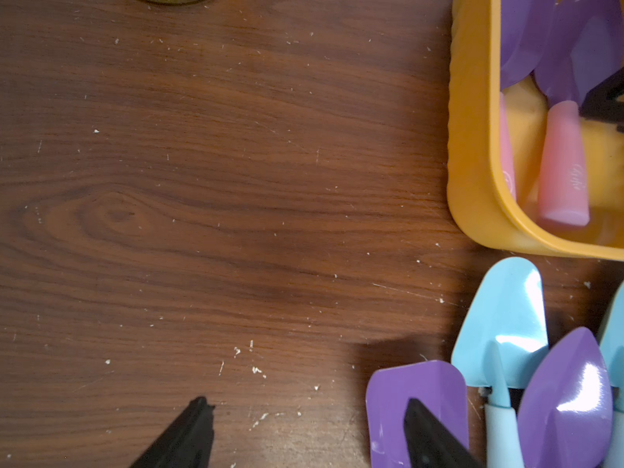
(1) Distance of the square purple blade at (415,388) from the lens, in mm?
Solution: 175mm.
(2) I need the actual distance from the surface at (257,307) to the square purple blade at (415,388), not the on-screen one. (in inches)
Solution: 5in.
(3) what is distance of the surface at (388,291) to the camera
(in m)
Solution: 0.20m.
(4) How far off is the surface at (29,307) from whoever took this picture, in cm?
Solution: 18cm.
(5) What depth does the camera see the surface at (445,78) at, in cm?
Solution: 23cm.
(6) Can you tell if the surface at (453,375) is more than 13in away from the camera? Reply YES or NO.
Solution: NO.
